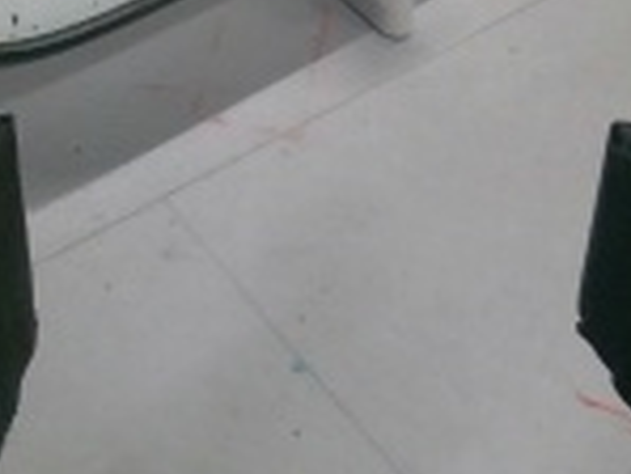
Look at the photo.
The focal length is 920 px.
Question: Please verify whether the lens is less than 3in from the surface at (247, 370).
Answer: Nope.

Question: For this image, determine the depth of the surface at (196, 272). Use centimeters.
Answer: 16.6cm.

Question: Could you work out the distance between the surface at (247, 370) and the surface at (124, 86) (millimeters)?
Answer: 69mm.

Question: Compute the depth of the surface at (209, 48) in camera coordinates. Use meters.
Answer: 0.201m.

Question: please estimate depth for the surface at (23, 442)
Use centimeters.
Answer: 14.1cm.

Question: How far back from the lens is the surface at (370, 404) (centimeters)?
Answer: 15.8cm.

